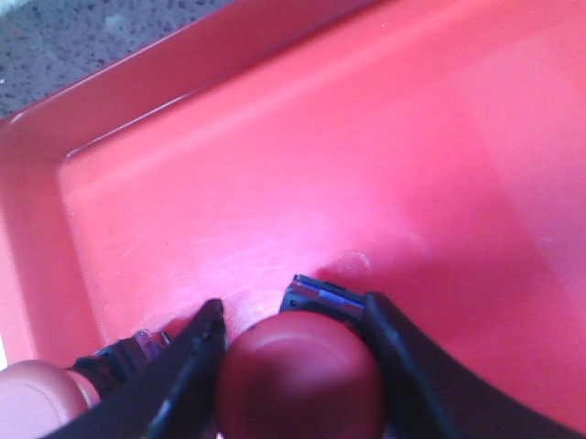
- end-effector offset to the grey speckled slab (mm): left 78, up 70, forward 57
